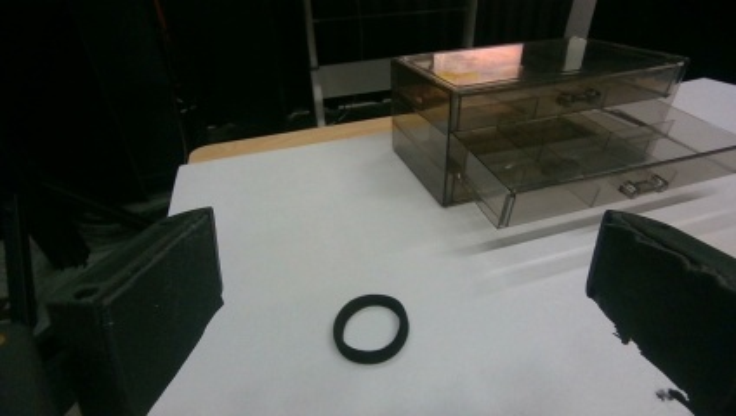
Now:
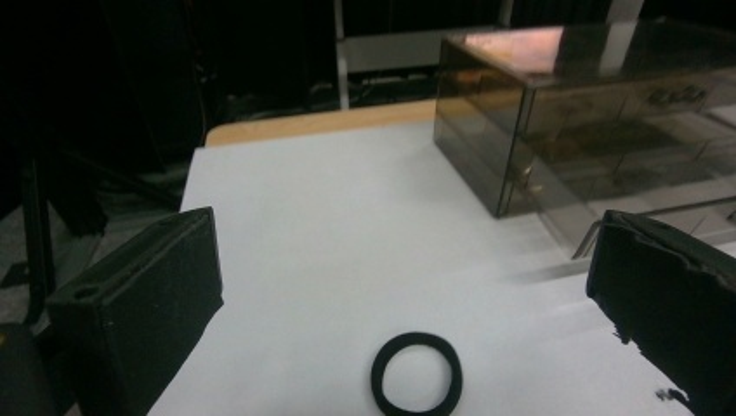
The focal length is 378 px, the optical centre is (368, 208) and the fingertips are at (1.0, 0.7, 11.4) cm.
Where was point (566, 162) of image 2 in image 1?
[494, 152]
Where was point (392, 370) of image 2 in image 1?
[352, 324]
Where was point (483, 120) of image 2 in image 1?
[427, 125]
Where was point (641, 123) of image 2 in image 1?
[555, 119]
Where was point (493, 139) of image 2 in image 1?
[436, 140]
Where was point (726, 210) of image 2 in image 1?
[617, 182]
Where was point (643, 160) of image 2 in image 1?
[559, 150]
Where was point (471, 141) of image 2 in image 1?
[422, 146]
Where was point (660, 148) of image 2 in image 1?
[573, 139]
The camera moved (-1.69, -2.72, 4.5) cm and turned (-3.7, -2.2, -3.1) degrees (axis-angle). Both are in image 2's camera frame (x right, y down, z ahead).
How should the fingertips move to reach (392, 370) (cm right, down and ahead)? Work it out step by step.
Match in image 1: (352, 324)
Lens distortion: small
Corrected for the turn = (352, 324) rotated by (3.7, 2.2, 3.1) degrees = (361, 297)
Parallax in y = 297 - 370 = -73 px
Pixels from centre = 297 - 208 = 89 px
Depth = (focal length × move down - pixels from centre × move ahead) / parallax = (378 × (-2.72) - 89 × 4.5) / (-73) = (-1028.16 - 400.5) / (-73) = -1428.66 / (-73) = 19.6 cm
Right of the camera = (x - centre x) × depth / focal length = (392 - 368) × 19.6 / 378 = 1.2 cm
Down from the camera = (y - centre y) × depth / focal length = (370 - 208) × 19.6 / 378 = 8.4 cm
Offset = (right, down, depth) - fingertips = (1.2, 8.4, 19.6) - (1.0, 0.7, 11.4) = (0.2, 7.7, 8.2) cm
Between the fingers? no
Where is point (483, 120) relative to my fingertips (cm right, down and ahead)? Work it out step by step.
Match in image 1: (427, 125)
Lens distortion: small
Corrected for the turn = (427, 125) rotated by (3.7, 2.2, 3.1) degrees = (448, 102)
Parallax in x = 448 - 483 = -35 px
Pixels from centre = 448 - 368 = 80 px
Depth = (focal length × move right - pixels from centre × move ahead) / parallax = (378 × (-1.69) - 80 × 4.5) / (-35) = (-638.82 - 360) / (-35) = -998.82 / (-35) = 28.5 cm
Right of the camera = (x - centre x) × depth / focal length = (483 - 368) × 28.5 / 378 = 8.7 cm
Down from the camera = (y - centre y) × depth / focal length = (120 - 208) × 28.5 / 378 = -6.6 cm
Offset = (right, down, depth) - fingertips = (8.7, -6.6, 28.5) - (1.0, 0.7, 11.4) = (7.7, -7.3, 17.1) cm
Between the fingers? no
